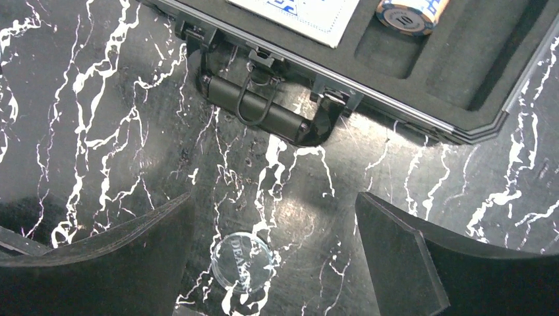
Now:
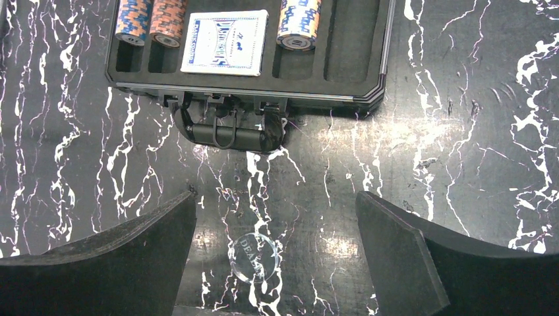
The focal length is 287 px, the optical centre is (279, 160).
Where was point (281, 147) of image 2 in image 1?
[319, 145]
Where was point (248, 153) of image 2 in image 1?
[272, 137]
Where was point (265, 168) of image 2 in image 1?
[289, 163]
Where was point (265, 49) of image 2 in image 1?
[356, 12]
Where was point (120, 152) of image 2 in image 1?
[97, 73]
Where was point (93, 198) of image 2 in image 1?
[44, 121]
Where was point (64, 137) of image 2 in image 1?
[16, 21]
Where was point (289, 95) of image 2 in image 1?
[368, 93]
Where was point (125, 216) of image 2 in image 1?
[86, 159]
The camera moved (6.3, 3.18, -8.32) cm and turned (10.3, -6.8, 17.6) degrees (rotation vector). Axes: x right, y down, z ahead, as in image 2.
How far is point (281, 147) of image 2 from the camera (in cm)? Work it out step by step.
Match in image 1: (319, 145)
Lens distortion: small
With the camera's turn undone = (319, 145) rotated by (-10.3, 6.8, -17.6) degrees = (356, 179)
Shift in x = 356 − 281 = 75 px
Pixels from centre = 356 − 279 = 77 px
Depth = (focal length × move right − pixels from centre × move ahead) ÷ shift = (287 × 6.3 − 77 × (-8.32)) ÷ 75 = (1808.1 − (-640.64)) ÷ 75 = 2448.74 ÷ 75 = 32.6 cm
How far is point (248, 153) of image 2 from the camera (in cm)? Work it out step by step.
Match in image 1: (272, 137)
Lens distortion: small
With the camera's turn undone = (272, 137) rotated by (-10.3, 6.8, -17.6) degrees = (307, 186)
Shift in x = 307 − 248 = 59 px
Pixels from centre = 307 − 279 = 28 px
Depth = (focal length × move right − pixels from centre × move ahead) ÷ shift = (287 × 6.3 − 28 × (-8.32)) ÷ 59 = (1808.1 − (-232.96)) ÷ 59 = 2041.06 ÷ 59 = 34.6 cm
